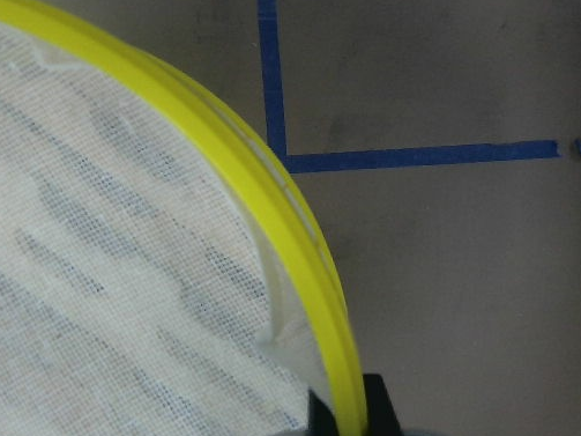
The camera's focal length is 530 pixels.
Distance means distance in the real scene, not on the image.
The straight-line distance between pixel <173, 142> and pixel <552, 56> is 22.8 cm.
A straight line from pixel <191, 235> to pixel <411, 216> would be 17.2 cm long.
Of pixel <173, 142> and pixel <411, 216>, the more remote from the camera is pixel <411, 216>.
